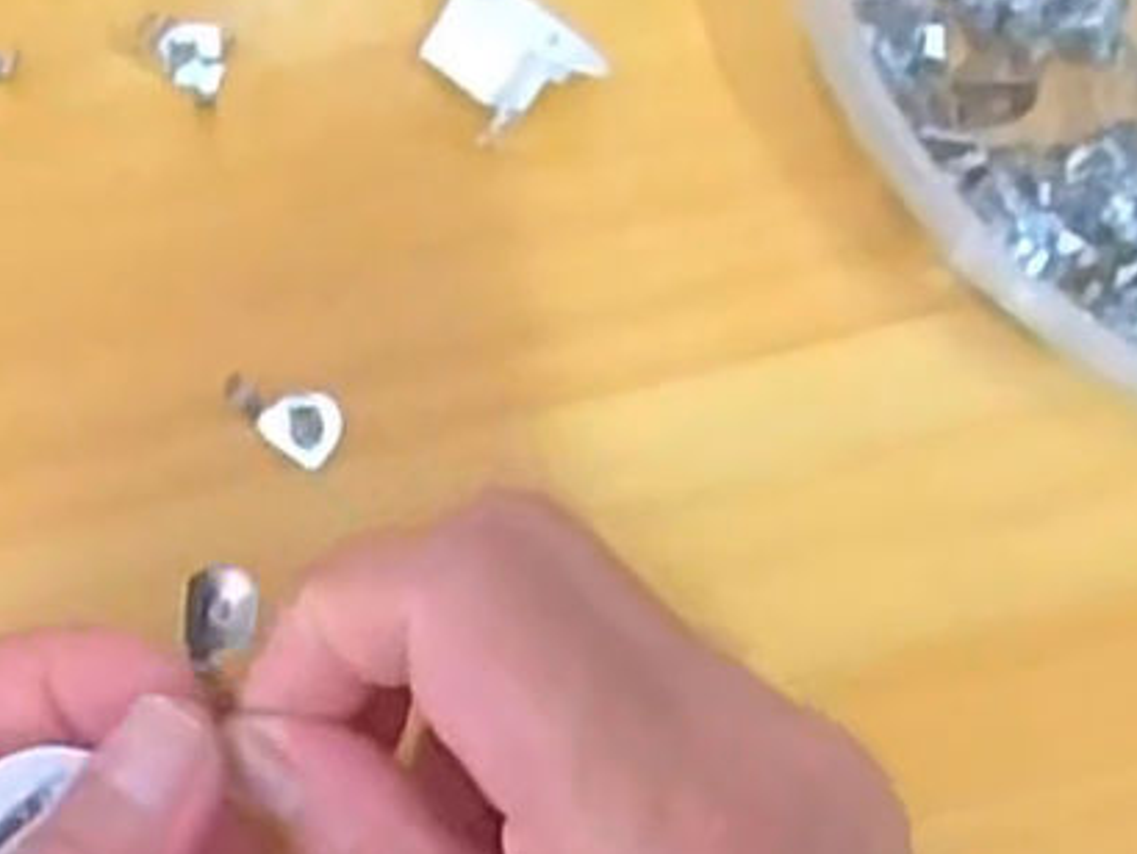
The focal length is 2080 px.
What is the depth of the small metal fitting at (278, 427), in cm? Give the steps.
Edges: (224, 396), (345, 422)
True size ≈ 2.1 cm
Size in the image = √((345 − 224)² + (422 − 396)²) = 124 px
Depth = focal length × true size / size in the image = 2080 × 2.1 / 124 = 35.2 cm
